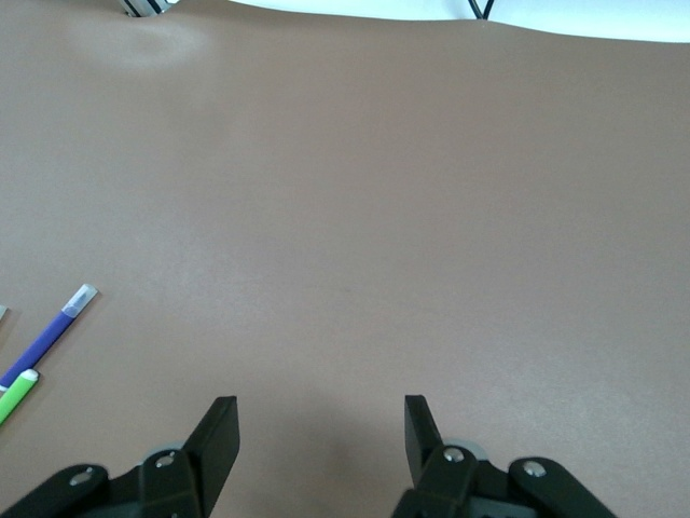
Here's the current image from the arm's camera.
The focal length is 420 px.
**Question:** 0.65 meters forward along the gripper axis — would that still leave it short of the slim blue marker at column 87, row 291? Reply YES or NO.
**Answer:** NO.

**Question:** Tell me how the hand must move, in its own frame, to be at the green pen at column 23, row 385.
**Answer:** 0.310 meters to the left, then 0.093 meters down, then 0.241 meters forward.

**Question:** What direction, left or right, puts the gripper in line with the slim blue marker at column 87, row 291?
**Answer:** Left.

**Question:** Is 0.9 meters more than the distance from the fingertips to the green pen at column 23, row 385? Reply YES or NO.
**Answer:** YES.

